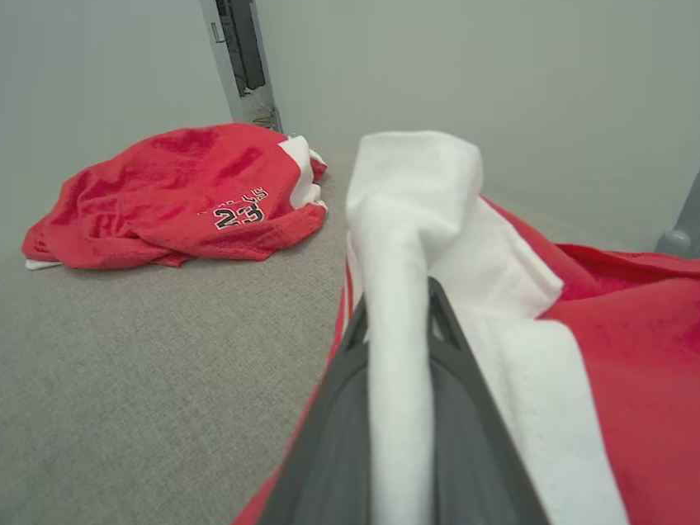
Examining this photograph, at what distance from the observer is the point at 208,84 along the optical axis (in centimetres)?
80.2

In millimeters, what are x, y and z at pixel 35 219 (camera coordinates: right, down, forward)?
(-531, -73, 728)

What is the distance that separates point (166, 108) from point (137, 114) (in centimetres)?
5.1

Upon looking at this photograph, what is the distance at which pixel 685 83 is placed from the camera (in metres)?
0.43

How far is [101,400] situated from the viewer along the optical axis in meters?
0.24

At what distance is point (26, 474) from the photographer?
0.21 meters

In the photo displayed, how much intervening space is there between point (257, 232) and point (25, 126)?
59.7cm

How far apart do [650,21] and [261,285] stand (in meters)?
0.52

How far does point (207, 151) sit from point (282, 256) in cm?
19.7

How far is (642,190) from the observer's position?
0.52m

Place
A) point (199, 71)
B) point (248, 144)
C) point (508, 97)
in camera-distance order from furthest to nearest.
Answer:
point (199, 71), point (508, 97), point (248, 144)

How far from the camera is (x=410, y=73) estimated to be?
0.71 metres

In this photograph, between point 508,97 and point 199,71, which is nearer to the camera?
point 508,97

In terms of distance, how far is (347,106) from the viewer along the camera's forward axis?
87.6 centimetres

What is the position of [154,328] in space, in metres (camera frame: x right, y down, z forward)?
(-0.125, 0.043, 0.275)

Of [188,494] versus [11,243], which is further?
[11,243]

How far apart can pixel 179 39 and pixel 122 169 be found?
47.5cm

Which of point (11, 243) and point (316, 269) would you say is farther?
point (11, 243)

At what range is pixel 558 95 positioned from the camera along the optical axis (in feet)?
1.78

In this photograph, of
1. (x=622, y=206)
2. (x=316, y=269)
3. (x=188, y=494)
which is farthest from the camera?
(x=622, y=206)

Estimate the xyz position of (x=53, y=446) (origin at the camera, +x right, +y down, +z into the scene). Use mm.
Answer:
(-154, 96, 223)

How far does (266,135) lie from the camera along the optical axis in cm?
44.2

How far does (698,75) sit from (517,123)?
0.23 meters
